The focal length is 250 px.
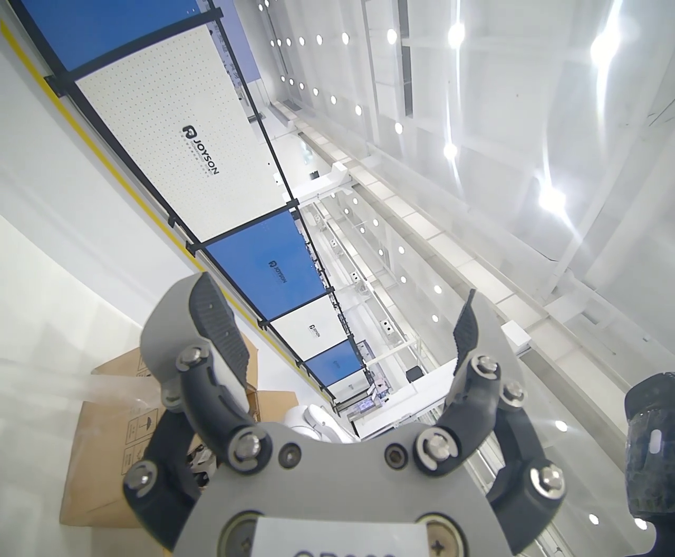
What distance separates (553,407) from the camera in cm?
462.4

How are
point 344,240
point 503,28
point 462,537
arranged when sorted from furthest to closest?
point 344,240
point 503,28
point 462,537

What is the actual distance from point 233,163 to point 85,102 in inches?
40.47

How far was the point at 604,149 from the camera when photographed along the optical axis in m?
2.996

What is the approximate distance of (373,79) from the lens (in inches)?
219.72

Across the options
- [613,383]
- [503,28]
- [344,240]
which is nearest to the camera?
[503,28]

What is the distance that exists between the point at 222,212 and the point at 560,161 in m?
4.709

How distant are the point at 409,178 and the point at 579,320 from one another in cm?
470.6

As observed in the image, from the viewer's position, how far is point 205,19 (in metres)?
1.489

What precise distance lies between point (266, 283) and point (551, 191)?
4627 millimetres

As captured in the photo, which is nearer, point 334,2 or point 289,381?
point 289,381

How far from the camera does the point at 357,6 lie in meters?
4.807

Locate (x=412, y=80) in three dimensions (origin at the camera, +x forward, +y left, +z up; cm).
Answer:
(484.8, -138.5, 395.3)

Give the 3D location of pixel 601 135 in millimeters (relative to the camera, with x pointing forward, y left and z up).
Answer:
(2929, -3366, 1864)

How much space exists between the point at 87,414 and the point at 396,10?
21.314 ft

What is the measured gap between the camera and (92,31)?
4.153ft

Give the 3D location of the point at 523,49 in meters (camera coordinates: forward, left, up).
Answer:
(3.143, -2.490, 3.165)

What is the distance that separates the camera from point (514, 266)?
200.53 inches

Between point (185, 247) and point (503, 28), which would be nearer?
point (185, 247)

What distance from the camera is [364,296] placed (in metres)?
7.567

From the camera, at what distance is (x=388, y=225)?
739.1cm

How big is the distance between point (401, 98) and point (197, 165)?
494.6cm

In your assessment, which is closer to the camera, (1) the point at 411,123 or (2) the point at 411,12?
(2) the point at 411,12
